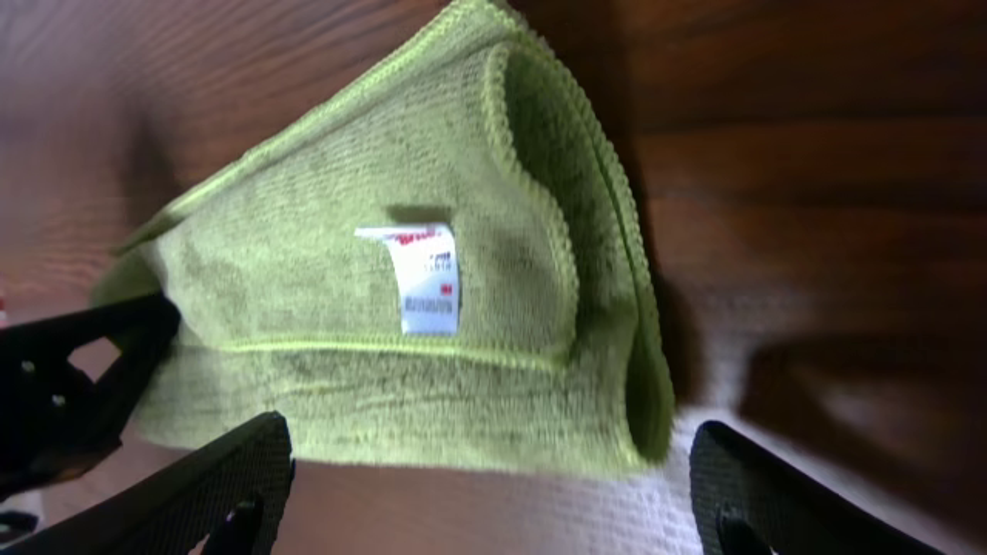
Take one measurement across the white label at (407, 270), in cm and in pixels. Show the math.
Physical span ≈ 3.1 cm
Endpoints: (405, 224), (412, 333)
Apparent span = √((412 - 405)² + (333 - 224)²) = 109 px
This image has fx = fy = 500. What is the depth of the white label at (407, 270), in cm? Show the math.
Distance from the camera = focal length · physical span / apparent span = 500 · 3.1 / 109 = 14.2 cm
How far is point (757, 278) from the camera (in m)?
0.10
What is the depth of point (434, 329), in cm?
13.3
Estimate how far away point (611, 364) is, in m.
0.10
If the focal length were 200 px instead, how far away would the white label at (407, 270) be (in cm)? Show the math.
Distance from the camera = focal length · physical span / apparent span = 200 · 3.1 / 109 = 5.7 cm
